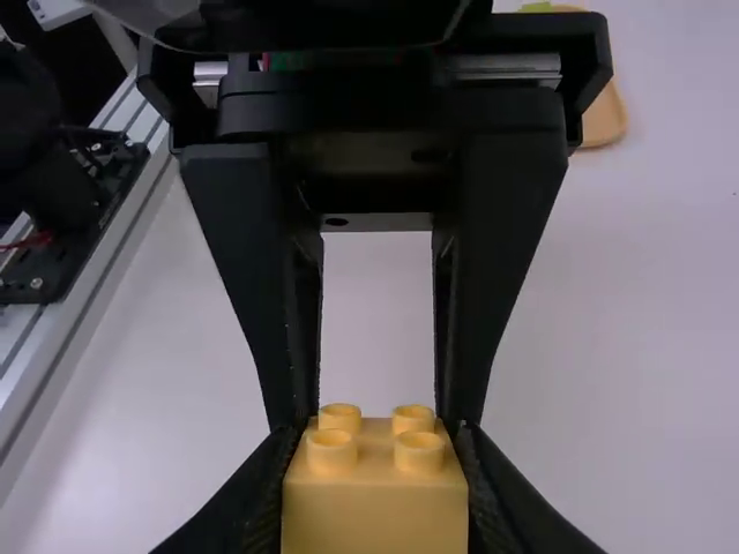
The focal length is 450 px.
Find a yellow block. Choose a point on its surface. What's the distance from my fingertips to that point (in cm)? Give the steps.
Where the fingertips would meet: pixel (374, 448), depth ≈ 9.5 cm
Yellow block: pixel (367, 491), depth ≈ 7.6 cm
Forward = object depth − fingertip depth = 7.6 − 9.5 = -1.9 cm
Right of the fingertips ≈ -0.1 cm
Down from the fingertips ≈ 0.0 cm
Total distance = √(forward² + right² + down²) = √((-1.9)² + (-0.1)² + 0.0²) = 1.9 cm
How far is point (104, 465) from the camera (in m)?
0.32
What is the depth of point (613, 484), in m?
0.25
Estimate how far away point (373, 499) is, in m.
0.08
